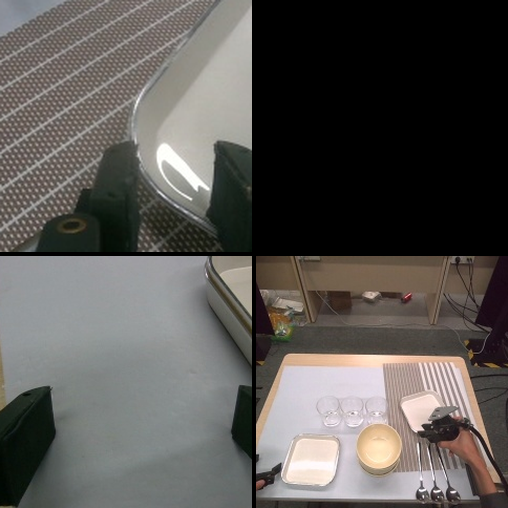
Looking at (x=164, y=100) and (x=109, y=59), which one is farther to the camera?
(x=109, y=59)

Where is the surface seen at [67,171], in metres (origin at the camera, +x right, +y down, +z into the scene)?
(-0.022, 0.017, 0.128)

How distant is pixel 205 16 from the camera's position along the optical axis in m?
0.149

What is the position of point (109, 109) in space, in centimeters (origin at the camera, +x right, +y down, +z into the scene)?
(-0.6, -0.6, 14.0)

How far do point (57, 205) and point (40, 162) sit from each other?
0.72 inches

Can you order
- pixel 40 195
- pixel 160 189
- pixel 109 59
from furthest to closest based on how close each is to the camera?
pixel 109 59 > pixel 40 195 > pixel 160 189

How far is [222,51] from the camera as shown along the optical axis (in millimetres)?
148

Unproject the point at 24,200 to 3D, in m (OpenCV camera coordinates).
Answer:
(-0.036, 0.027, 0.124)

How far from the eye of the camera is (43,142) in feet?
0.441

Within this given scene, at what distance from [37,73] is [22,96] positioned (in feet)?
0.039

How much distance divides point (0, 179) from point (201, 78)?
0.086 metres

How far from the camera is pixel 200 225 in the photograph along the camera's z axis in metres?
0.110

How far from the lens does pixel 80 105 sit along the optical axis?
141 millimetres

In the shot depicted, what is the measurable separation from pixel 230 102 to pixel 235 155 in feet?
0.154

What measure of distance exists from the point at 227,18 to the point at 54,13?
79 mm

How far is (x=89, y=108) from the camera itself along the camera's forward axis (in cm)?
14.1

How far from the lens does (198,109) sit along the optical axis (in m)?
0.128

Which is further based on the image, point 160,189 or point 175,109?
point 175,109

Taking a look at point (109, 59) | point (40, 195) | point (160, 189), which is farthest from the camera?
point (109, 59)

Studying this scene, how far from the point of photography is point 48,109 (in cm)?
14.1

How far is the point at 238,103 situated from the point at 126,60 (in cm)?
5.1

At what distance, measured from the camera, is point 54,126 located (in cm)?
13.7

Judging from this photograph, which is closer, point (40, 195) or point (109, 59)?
point (40, 195)
